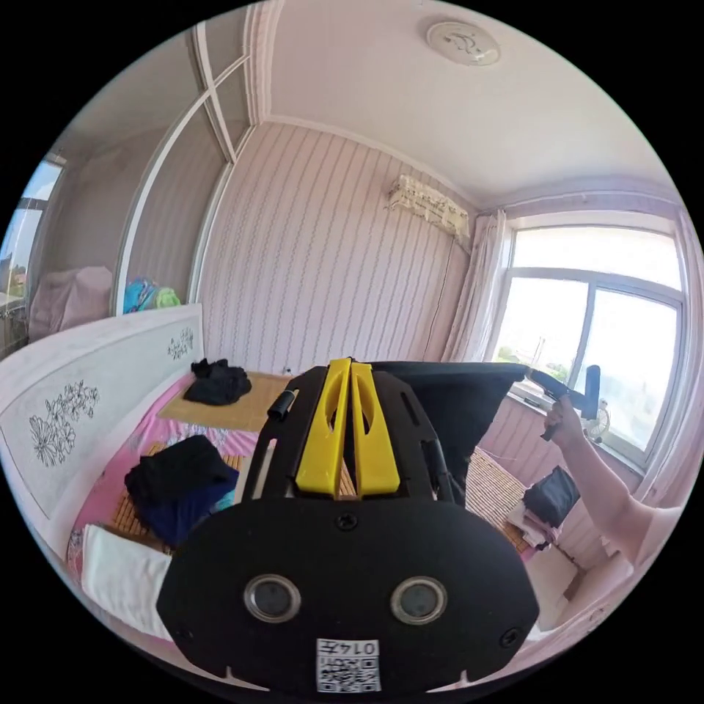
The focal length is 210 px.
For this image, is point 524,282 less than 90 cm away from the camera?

No.

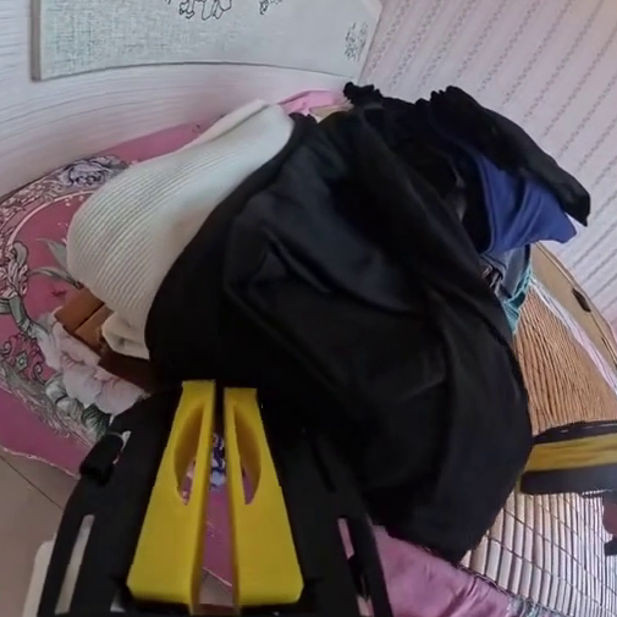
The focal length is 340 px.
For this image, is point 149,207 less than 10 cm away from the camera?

No.

